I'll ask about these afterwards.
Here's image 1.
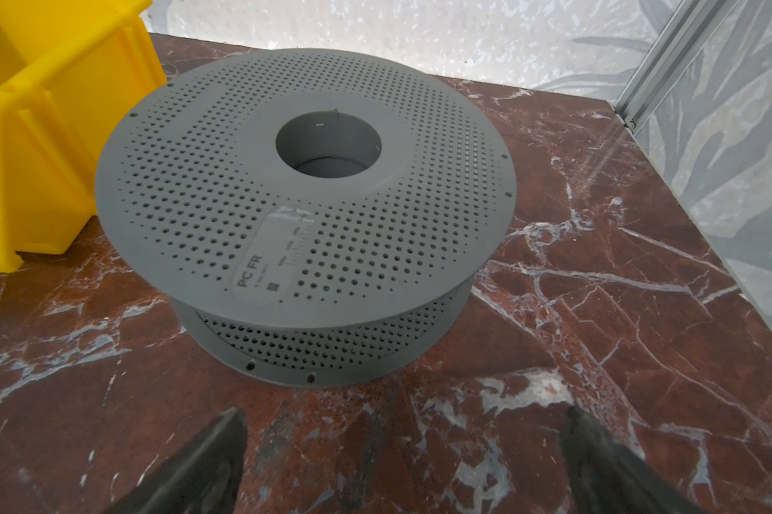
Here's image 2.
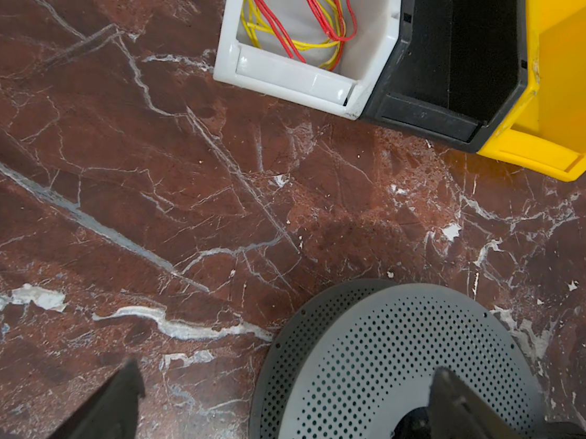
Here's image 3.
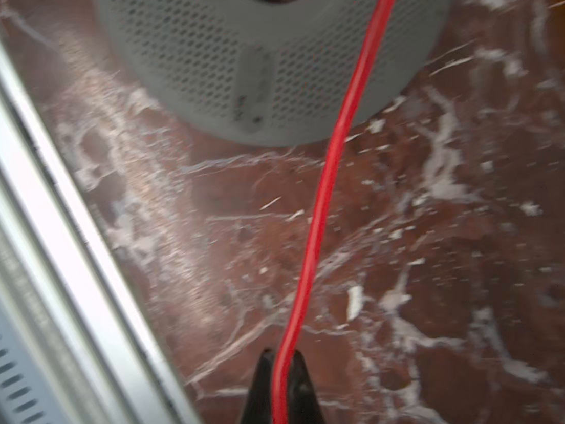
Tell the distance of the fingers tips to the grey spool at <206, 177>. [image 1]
123mm.
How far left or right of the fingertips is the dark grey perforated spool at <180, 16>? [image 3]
48mm left.
